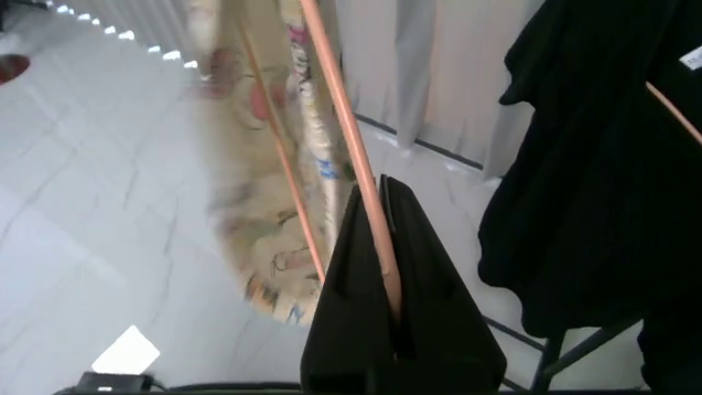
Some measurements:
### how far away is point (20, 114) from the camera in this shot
Roughly 1.98 metres from the viewpoint.

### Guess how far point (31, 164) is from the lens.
Around 1.72 metres.

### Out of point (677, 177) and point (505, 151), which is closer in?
The nearer one is point (677, 177).

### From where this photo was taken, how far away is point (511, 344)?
1.09 metres.

